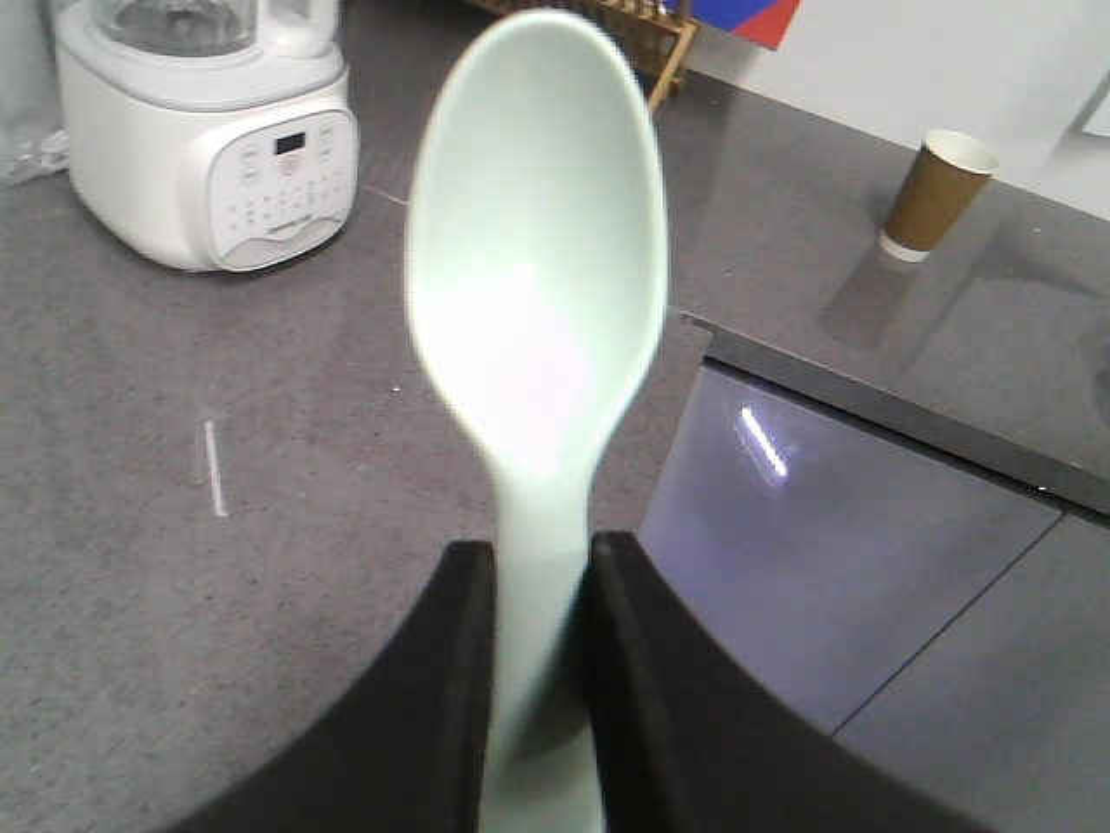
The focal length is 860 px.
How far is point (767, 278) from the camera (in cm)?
90.3
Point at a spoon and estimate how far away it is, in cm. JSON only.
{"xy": [538, 209], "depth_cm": 14.6}
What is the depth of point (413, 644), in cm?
8.8
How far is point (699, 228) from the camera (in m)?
0.94
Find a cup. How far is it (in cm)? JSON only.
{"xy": [954, 165], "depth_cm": 91.7}
